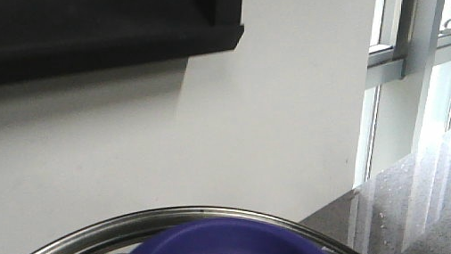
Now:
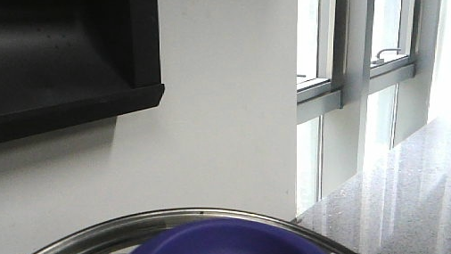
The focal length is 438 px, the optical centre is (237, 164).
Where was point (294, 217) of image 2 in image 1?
[351, 189]
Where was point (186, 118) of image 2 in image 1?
[256, 69]
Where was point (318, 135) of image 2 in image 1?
[373, 107]
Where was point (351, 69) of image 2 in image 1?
[417, 37]
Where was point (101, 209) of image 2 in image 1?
[164, 159]
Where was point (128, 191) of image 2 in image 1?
[192, 142]
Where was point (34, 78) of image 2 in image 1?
[112, 5]
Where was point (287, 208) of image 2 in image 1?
[345, 178]
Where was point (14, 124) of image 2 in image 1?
[92, 52]
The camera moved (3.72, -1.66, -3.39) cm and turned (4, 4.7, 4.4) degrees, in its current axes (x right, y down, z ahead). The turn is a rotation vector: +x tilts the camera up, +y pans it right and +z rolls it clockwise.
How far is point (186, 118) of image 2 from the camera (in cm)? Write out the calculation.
In image 1: (256, 69)
Lens distortion: small
Without the rotation = (256, 69) rotated by (-4, -4.7, -4.4) degrees = (214, 101)
Parallax in x = 214 - 186 = 28 px
Pixels from centre = 214 - 237 = -23 px
Depth = (focal length * move right - pixels from centre * move ahead) / parallax = (438 * 3.72 - (-23) * (-3.39)) / 28 = (1629.36 - 77.97) / 28 = 1551.39 / 28 = 55.4 cm
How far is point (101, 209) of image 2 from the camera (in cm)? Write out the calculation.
In image 1: (164, 159)
Lens distortion: small
Without the rotation = (164, 159) rotated by (-4, -4.7, -4.4) degrees = (127, 197)
Parallax in x = 127 - 101 = 26 px
Pixels from centre = 127 - 237 = -110 px
Depth = (focal length * move right - pixels from centre * move ahead) / parallax = (438 * 3.72 - (-110) * (-3.39)) / 26 = (1629.36 - 372.9) / 26 = 1256.46 / 26 = 48.3 cm
